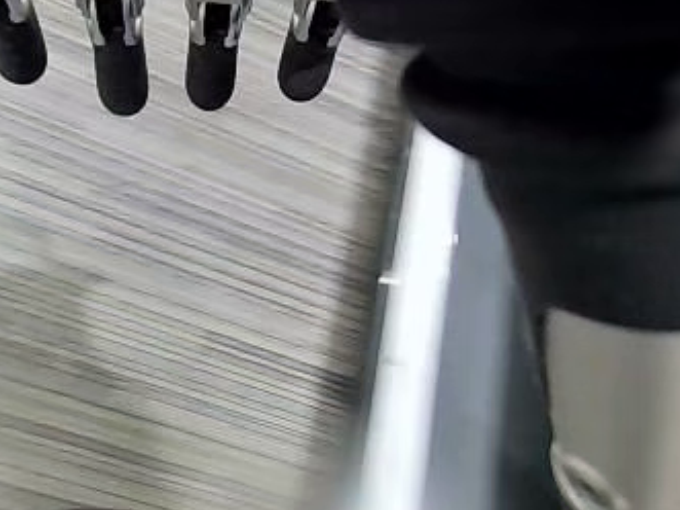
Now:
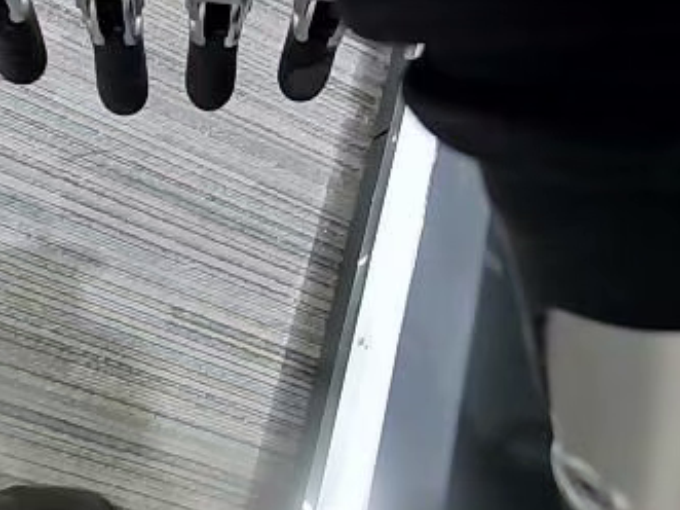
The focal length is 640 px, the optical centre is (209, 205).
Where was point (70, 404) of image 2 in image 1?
[116, 428]
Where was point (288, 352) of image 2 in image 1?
[319, 371]
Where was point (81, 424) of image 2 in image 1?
[127, 448]
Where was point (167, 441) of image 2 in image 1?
[208, 462]
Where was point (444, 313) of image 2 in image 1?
[472, 330]
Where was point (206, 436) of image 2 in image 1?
[244, 454]
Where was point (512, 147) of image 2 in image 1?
on the gripper
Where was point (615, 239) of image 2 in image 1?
on the gripper
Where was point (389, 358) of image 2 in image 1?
[420, 377]
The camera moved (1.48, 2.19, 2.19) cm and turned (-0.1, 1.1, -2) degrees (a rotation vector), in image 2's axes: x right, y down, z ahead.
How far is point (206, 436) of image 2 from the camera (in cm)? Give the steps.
Same point in image 1: (244, 454)
Lens distortion: small
Corrected for the turn = (244, 454) rotated by (0.1, -1.1, 2) degrees = (223, 453)
Disparity in x = 223 - 206 = 17 px
Pixels from centre = 223 - 209 = 14 px
Depth = (focal length · move right - pixels from centre · move ahead) / disparity = (640 · 1.48 - 14 · 2.19) / 17 = (947.2 - 30.66) / 17 = 916.54 / 17 = 53.9 cm
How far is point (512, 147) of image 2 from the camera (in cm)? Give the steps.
Same point in image 1: it moves with the camera, so can't triangulate
Depth by eye ≈ 6.1 cm
